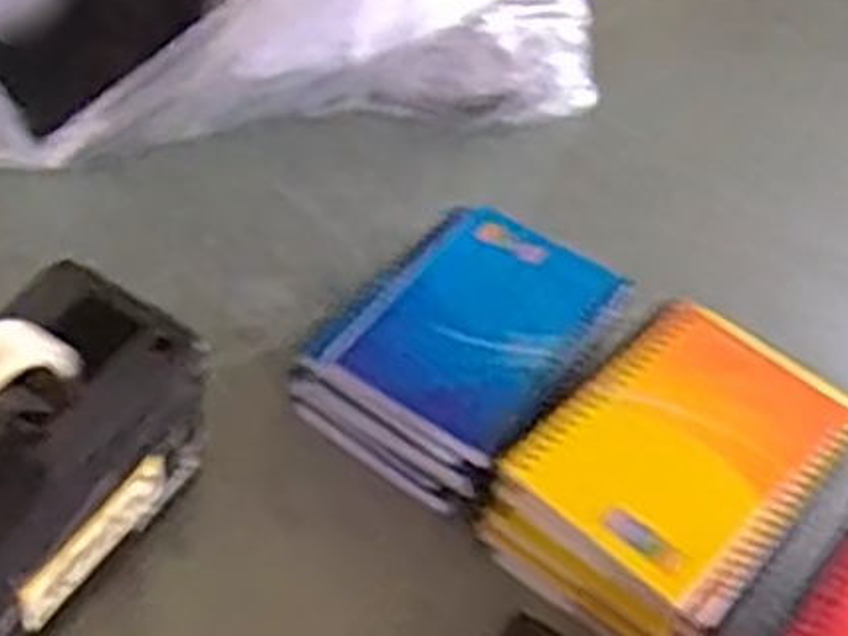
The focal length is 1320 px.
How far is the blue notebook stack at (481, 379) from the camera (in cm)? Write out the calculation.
Opposite edges: (538, 233), (360, 462)
Physical span ≈ 13.1 cm
Span in the image = √((538 − 360)² + (462 − 233)²) = 290 px
Depth = focal length × physical span ÷ span in the image = 1320 × 13.1 ÷ 290 = 59.6 cm
